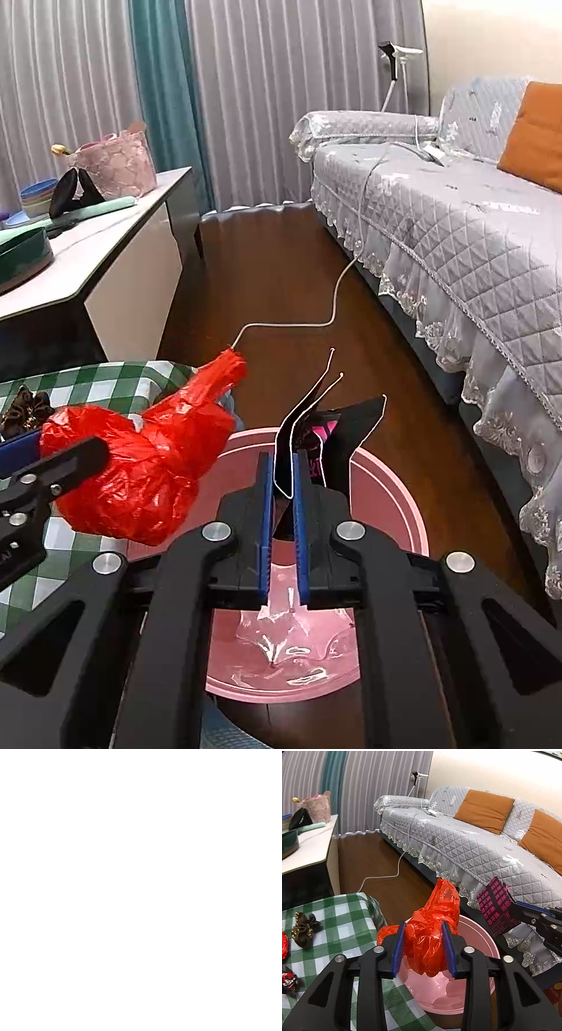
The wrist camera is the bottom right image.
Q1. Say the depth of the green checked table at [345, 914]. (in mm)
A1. roughly 238 mm

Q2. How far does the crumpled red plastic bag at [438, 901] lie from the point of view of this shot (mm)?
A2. roughly 173 mm

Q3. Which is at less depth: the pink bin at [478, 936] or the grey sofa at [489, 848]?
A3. the pink bin

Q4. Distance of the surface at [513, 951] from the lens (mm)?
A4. roughly 436 mm

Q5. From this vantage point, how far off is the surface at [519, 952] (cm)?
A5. roughly 40.8 cm

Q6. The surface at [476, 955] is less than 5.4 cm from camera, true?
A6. nope

